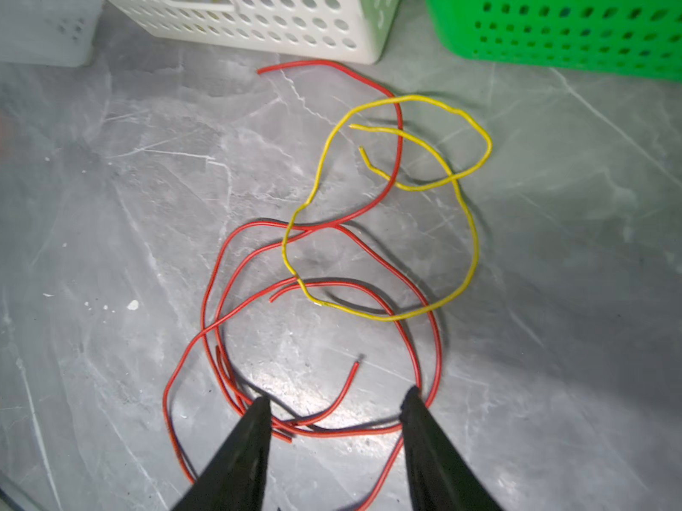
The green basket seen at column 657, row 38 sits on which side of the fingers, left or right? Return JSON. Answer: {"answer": "right"}
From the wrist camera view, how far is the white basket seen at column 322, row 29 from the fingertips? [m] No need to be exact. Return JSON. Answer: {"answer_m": 0.20}
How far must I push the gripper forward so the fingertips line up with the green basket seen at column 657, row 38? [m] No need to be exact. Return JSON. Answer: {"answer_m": 0.08}
